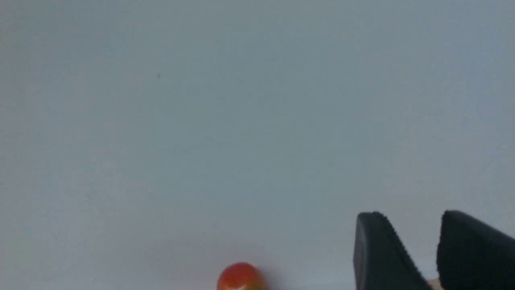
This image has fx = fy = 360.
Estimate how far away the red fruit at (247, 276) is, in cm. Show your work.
Physical size: about 7.0 cm
Endpoints: (219, 276), (263, 276)
Size in the image = 263 - 219 = 44 px
Depth = focal length * physical size / size in the image = 360 * 7.0 / 44 = 57.3 cm
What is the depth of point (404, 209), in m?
0.582
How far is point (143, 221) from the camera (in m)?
0.639
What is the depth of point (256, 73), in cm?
56.5
